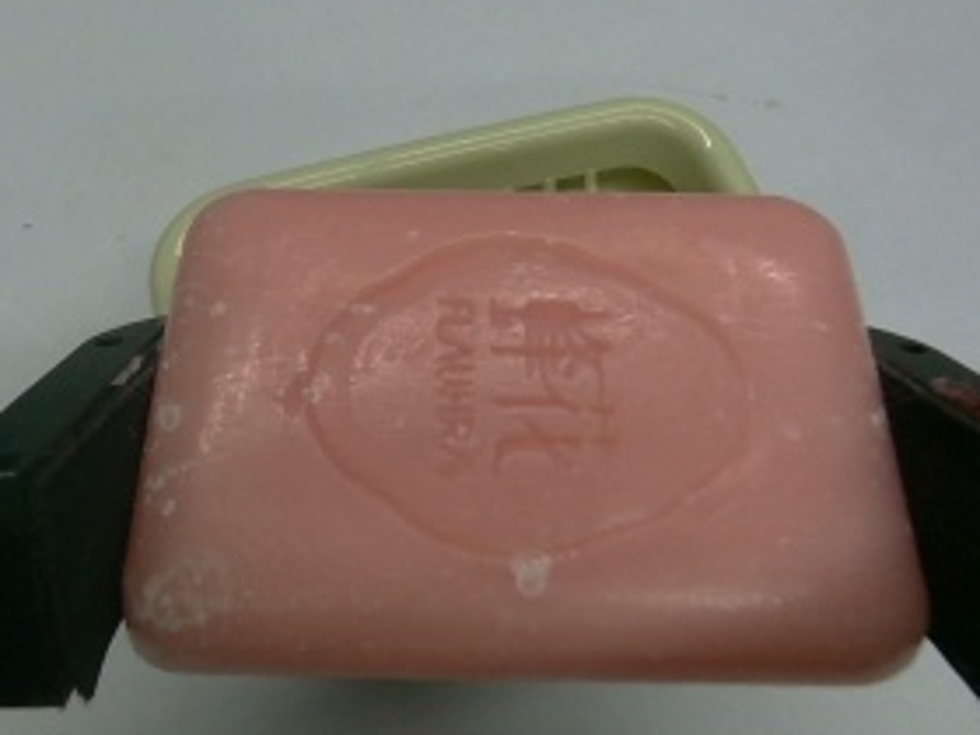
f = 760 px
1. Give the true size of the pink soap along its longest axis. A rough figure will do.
7 cm.
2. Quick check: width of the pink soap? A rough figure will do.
4 cm.
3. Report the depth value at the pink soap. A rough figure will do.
6 cm.
